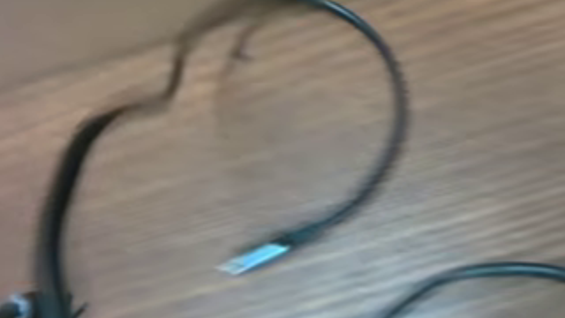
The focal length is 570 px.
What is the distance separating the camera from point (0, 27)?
30.0cm

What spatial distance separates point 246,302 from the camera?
10.22 inches

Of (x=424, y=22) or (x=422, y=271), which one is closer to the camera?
(x=422, y=271)

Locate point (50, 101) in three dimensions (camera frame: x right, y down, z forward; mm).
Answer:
(-124, -32, 325)

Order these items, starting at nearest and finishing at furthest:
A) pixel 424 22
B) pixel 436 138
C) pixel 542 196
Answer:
pixel 542 196 < pixel 436 138 < pixel 424 22

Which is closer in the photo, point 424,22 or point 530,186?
point 530,186

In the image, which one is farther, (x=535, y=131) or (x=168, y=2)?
(x=168, y=2)

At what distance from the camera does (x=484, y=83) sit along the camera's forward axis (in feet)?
0.89

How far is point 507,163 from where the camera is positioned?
0.25 metres

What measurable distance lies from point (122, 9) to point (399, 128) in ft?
0.51

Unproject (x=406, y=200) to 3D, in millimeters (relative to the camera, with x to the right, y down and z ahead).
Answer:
(57, 19, 259)

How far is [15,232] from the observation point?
30.0 centimetres

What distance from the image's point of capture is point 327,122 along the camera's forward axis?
282mm

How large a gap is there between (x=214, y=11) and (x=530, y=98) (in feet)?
0.57

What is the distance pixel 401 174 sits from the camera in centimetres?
26.3

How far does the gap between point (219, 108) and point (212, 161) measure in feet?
0.10

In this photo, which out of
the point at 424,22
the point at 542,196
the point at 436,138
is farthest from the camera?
the point at 424,22

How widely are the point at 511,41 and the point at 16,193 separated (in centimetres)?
26.2

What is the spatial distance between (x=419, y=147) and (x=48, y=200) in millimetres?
185

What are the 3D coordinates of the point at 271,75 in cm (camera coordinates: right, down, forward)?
(-0.5, -4.4, 29.9)

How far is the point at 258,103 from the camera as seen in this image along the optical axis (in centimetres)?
29.5

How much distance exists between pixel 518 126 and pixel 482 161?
0.081 feet

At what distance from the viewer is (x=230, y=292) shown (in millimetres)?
263
